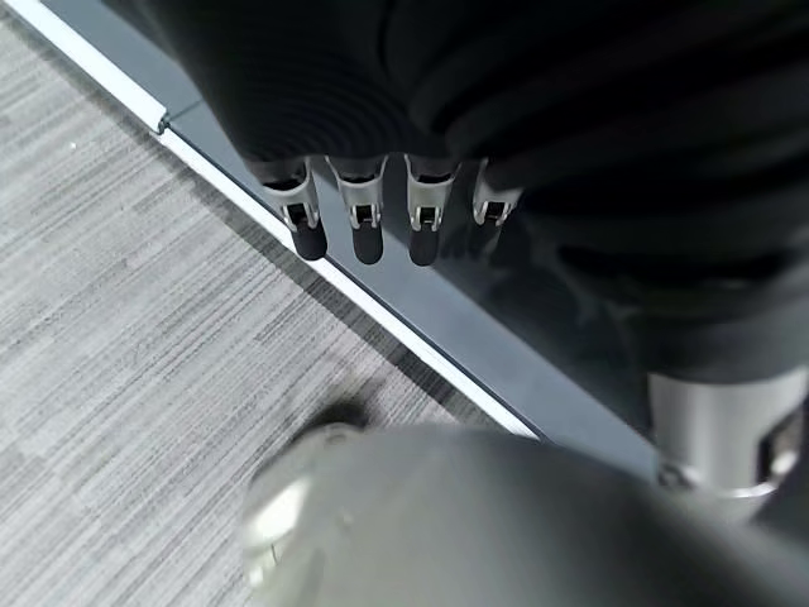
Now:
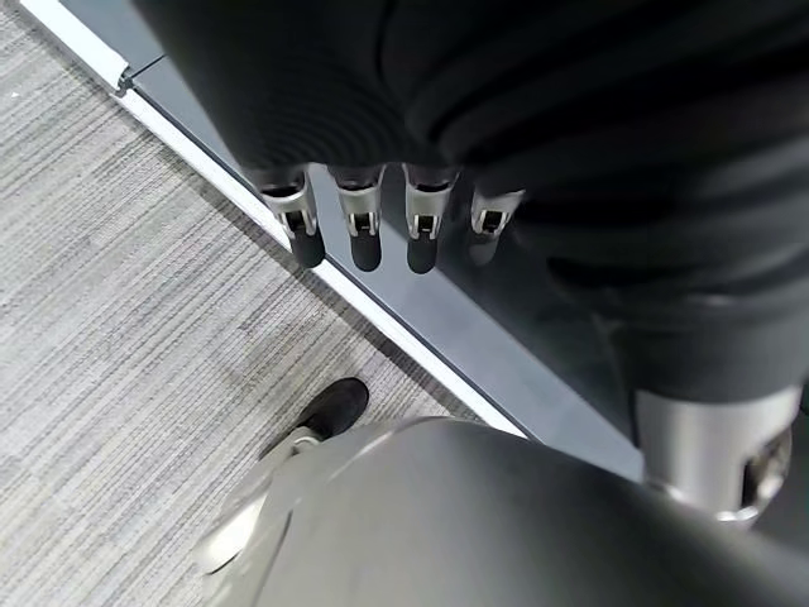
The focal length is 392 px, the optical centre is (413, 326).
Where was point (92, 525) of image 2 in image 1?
[106, 526]
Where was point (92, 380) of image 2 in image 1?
[118, 386]
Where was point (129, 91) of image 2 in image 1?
[166, 131]
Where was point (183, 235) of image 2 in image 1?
[209, 257]
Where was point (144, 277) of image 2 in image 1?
[172, 294]
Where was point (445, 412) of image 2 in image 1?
[456, 421]
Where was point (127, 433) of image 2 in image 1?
[145, 436]
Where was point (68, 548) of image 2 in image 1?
[81, 548]
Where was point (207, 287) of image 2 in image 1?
[227, 302]
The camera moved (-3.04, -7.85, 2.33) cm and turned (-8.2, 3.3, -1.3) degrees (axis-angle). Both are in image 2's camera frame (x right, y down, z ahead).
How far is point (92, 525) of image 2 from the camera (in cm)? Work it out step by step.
Match in image 1: (106, 526)
Lens distortion: small
Without the rotation = (106, 526) rotated by (8.2, -3.3, 1.3) degrees = (84, 460)
Shift in y = 460 - 525 = -65 px
Pixels from centre = 460 - 326 = 134 px
Depth = (focal length × move down - pixels from centre × move ahead) / shift = (392 × (-7.85) - 134 × 2.33) / (-65) = (-3077.2 - 312.22) / (-65) = -3389.42 / (-65) = 52.1 cm
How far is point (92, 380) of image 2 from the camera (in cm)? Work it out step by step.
Match in image 1: (118, 386)
Lens distortion: small
Without the rotation = (118, 386) rotated by (8.2, -3.3, 1.3) degrees = (84, 324)
Shift in y = 324 - 380 = -56 px
Pixels from centre = 324 - 326 = -2 px
Depth = (focal length × move down - pixels from centre × move ahead) / shift = (392 × (-7.85) - (-2) × 2.33) / (-56) = (-3077.2 - (-4.66)) / (-56) = -3072.54 / (-56) = 54.9 cm
